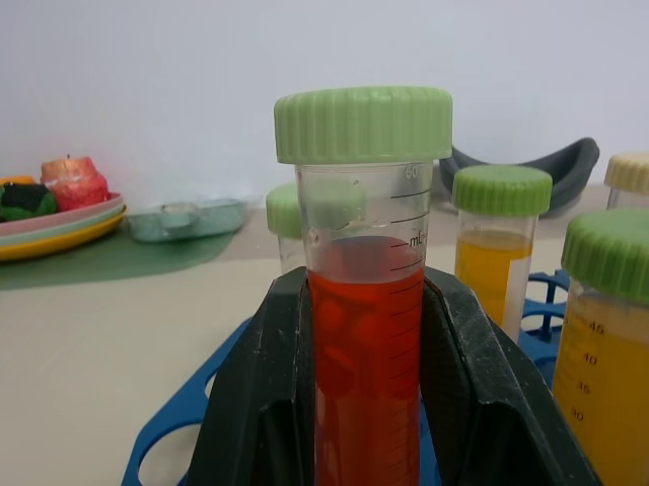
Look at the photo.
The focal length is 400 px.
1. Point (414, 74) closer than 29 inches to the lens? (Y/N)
Y
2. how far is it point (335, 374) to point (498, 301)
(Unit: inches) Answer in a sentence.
The direct distance between point (335, 374) and point (498, 301) works out to 4.3 inches.
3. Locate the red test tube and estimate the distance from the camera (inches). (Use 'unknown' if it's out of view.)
(367, 335), 3.1 inches
